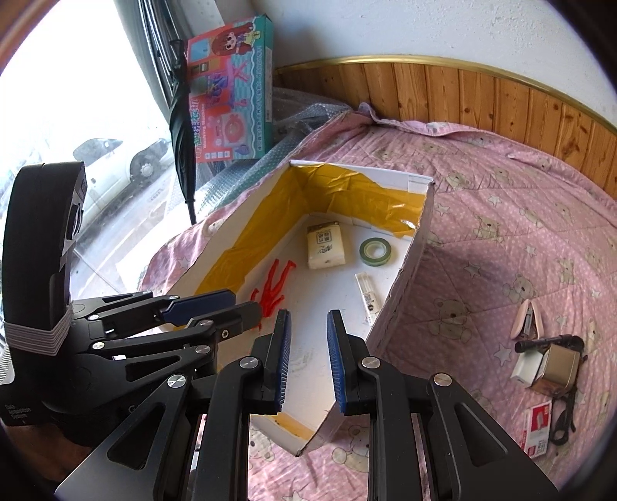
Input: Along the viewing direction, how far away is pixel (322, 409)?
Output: 23.2 cm
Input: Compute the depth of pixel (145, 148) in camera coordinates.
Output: 331.5 cm
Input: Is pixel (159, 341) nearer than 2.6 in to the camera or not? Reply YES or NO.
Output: NO
